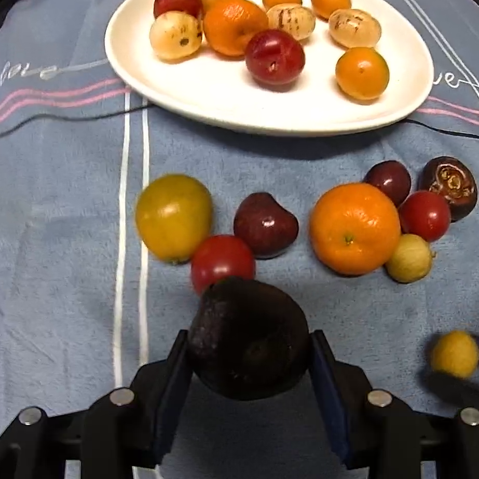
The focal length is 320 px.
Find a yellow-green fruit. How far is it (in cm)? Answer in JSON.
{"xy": [173, 217], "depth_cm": 13.6}
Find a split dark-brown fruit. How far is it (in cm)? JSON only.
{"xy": [450, 187], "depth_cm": 16.5}
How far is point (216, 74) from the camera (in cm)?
19.7
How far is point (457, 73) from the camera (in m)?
0.225
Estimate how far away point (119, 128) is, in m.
0.186
